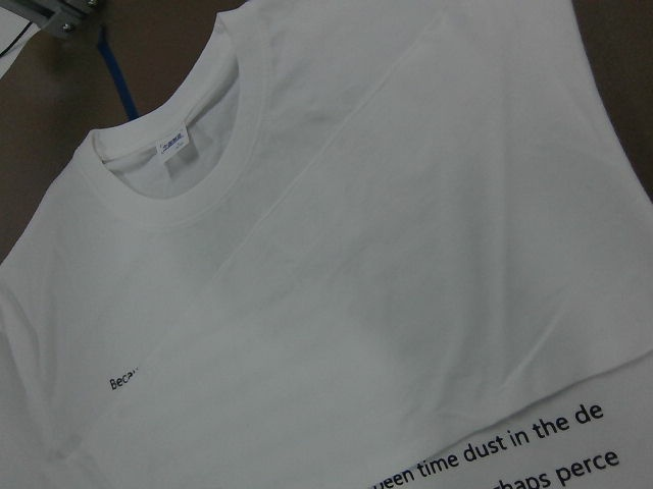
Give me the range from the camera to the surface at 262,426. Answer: 32.3 cm
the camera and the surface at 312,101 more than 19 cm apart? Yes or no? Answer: yes
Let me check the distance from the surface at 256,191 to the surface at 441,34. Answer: 15.8 cm
